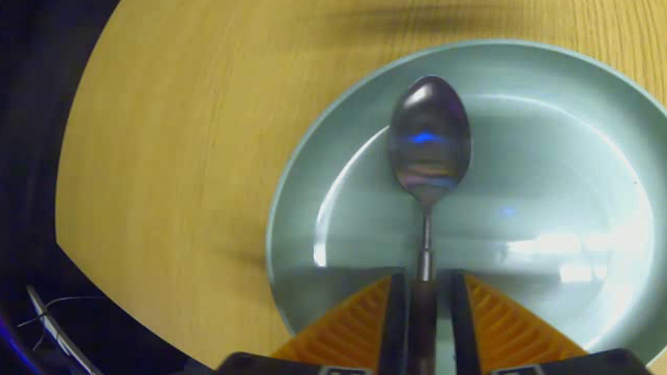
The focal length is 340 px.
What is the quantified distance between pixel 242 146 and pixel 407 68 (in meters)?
0.13

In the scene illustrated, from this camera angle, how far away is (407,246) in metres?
0.16

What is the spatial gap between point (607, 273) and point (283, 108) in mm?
210

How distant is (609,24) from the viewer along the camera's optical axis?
123 mm

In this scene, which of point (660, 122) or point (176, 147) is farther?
point (176, 147)

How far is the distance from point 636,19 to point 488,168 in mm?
145

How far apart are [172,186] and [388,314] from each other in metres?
0.21

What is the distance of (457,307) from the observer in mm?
112

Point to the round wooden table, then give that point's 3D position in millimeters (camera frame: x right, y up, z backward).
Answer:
[228,73], at (-84, 93, -235)

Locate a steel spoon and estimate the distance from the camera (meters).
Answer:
(429,143), 0.141 meters

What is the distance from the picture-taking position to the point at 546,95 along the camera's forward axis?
132 millimetres

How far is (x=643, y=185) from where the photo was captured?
110 millimetres

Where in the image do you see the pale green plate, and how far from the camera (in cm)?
(653, 197), 10.7 cm

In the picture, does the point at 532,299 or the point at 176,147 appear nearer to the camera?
the point at 532,299

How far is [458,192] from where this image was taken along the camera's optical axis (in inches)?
5.93

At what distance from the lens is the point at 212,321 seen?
232mm

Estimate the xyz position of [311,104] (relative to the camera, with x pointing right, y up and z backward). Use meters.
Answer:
(-0.015, 0.056, -0.197)

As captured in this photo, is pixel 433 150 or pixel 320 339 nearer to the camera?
pixel 320 339

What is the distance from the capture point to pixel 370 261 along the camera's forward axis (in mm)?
161

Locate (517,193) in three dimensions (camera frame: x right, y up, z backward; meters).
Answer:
(0.084, -0.005, -0.141)
